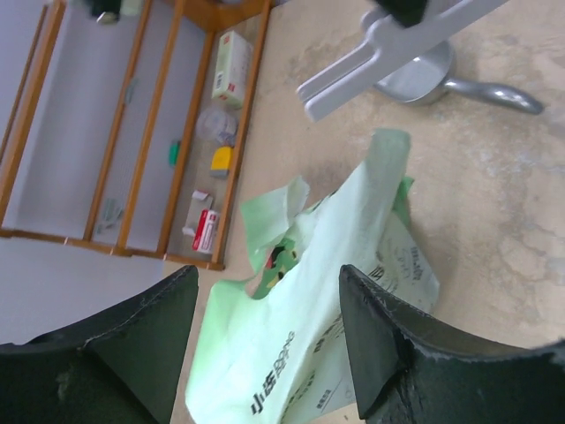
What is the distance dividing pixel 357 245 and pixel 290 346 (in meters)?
0.09

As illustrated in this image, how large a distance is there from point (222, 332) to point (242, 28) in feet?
1.96

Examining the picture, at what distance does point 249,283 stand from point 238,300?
58 millimetres

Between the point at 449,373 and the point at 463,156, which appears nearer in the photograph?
the point at 449,373

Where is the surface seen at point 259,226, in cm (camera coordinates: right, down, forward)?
(-2.9, 1.3, 37.4)

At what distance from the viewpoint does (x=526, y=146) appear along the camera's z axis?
326 mm

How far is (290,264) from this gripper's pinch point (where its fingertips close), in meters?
0.19

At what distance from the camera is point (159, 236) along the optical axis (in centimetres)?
68.0

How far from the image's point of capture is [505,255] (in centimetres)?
32.0

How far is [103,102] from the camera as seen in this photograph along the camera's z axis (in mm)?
584

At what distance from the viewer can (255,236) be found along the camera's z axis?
0.36 meters

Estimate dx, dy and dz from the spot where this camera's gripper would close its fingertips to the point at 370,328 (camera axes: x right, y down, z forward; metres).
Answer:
(0.032, 0.008, -0.048)

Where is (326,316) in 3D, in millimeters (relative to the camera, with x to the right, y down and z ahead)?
(26, 68, 230)

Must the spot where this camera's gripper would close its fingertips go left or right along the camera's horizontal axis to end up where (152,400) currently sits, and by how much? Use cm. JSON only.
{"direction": "left", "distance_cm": 3.0}

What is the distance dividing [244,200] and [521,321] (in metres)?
0.40

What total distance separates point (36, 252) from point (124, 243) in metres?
0.18

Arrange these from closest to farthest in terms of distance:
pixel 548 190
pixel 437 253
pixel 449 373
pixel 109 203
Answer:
pixel 449 373 < pixel 548 190 < pixel 437 253 < pixel 109 203

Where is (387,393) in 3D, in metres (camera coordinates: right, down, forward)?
(0.025, 0.044, 0.084)

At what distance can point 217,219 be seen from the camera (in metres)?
0.56

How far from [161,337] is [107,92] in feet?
1.99

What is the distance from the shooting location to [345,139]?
462mm

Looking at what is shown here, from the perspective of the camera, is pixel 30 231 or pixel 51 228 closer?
pixel 30 231

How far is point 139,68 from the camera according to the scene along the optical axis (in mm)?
610

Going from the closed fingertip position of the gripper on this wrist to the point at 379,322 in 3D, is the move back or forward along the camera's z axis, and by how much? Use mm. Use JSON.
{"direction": "back", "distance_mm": 58}

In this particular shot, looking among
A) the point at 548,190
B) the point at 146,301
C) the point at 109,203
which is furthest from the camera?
the point at 109,203

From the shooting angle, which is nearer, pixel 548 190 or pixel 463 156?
pixel 548 190

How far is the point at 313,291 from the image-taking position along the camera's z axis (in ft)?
0.77
